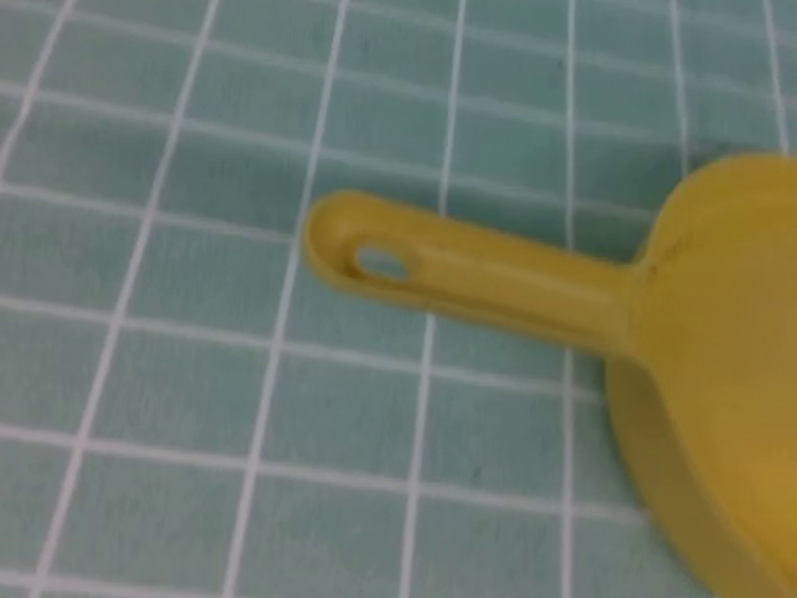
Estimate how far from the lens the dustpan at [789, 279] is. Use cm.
43.5cm

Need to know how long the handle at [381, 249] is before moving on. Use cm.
10.6cm

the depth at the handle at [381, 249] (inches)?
12.7in

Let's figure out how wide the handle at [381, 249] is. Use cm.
2.9cm

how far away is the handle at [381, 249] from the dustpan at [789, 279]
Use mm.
191mm

